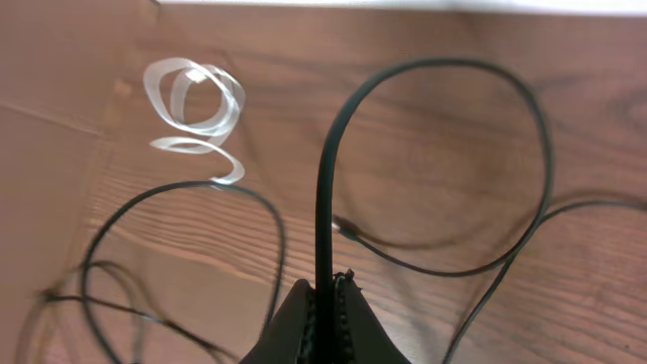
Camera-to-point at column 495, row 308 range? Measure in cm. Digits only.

31.2

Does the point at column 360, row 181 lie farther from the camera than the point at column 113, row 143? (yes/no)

no

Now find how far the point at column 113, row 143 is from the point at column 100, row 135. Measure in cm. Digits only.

1.9

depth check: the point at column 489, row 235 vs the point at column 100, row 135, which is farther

point at column 100, row 135

